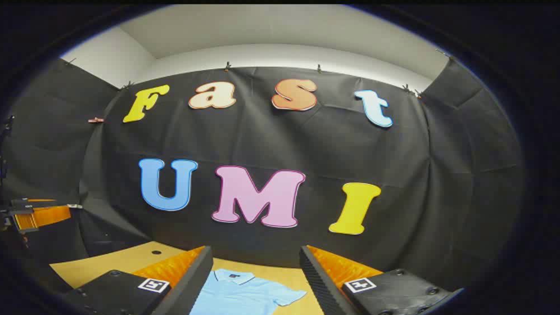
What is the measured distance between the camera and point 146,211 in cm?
66.7

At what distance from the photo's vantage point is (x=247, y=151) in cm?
70.6

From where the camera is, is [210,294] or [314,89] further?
[314,89]

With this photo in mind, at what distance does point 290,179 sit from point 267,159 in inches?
5.05

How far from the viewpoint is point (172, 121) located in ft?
2.294

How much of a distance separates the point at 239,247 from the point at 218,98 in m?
0.774

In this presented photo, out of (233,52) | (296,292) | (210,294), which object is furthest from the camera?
(233,52)

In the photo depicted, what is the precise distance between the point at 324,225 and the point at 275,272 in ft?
1.186

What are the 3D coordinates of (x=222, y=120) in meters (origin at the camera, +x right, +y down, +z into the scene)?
(-0.233, -0.183, 0.710)

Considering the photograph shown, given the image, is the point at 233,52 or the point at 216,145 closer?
the point at 216,145

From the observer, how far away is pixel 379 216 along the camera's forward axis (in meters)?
0.697

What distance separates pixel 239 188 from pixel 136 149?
1.818ft

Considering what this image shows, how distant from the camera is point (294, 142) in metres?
0.713

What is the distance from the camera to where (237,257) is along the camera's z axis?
2.300 feet

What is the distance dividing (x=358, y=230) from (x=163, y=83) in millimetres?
1250

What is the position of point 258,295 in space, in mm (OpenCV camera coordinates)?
(-62, 615, 511)

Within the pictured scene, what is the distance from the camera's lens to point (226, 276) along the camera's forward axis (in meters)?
0.600

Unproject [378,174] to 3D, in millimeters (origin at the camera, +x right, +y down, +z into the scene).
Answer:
(437, 71, 703)

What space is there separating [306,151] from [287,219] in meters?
0.321

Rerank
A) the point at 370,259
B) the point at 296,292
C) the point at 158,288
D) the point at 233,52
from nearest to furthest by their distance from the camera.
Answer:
the point at 158,288 → the point at 296,292 → the point at 370,259 → the point at 233,52

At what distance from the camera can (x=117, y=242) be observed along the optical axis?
0.529 meters

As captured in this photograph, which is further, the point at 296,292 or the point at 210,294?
the point at 296,292

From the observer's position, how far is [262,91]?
2.397 feet
